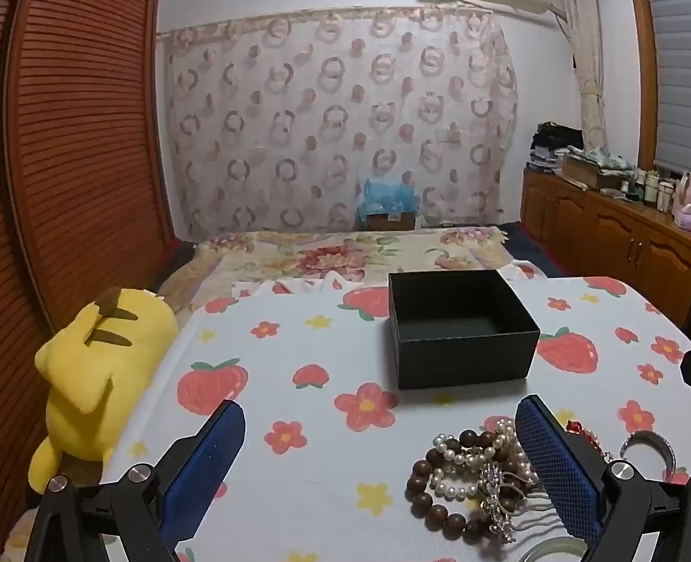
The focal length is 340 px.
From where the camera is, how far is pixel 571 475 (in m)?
0.06

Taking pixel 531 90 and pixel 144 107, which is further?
pixel 531 90

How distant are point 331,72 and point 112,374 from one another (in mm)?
2010

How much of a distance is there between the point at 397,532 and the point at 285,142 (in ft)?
7.05

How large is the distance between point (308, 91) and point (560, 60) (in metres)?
1.79

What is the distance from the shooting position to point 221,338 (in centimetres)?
38.8

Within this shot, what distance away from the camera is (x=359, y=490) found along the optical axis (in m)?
0.20

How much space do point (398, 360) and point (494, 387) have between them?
99 millimetres

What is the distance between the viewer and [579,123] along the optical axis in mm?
1830

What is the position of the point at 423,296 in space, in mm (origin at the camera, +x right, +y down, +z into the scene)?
(89, 17, 378)

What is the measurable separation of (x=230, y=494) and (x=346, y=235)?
1.35 m

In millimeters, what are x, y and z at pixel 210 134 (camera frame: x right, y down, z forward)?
(-901, -962, 1941)

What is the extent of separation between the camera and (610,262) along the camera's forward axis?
1.28 m

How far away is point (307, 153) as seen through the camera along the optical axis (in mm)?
2043

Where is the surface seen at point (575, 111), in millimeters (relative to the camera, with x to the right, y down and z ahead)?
(1615, -1293, 1807)

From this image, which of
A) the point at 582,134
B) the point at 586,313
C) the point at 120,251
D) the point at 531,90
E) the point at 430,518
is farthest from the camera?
the point at 531,90

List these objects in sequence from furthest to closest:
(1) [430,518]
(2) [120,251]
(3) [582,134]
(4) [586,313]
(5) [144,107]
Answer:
1. (3) [582,134]
2. (5) [144,107]
3. (2) [120,251]
4. (4) [586,313]
5. (1) [430,518]

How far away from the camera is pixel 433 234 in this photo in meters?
1.45

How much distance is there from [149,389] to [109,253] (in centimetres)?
77.8

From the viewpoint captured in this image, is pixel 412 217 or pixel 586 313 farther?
pixel 412 217

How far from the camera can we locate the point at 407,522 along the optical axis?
17.6cm

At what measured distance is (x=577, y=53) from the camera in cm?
143.8

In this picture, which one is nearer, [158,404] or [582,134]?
[158,404]
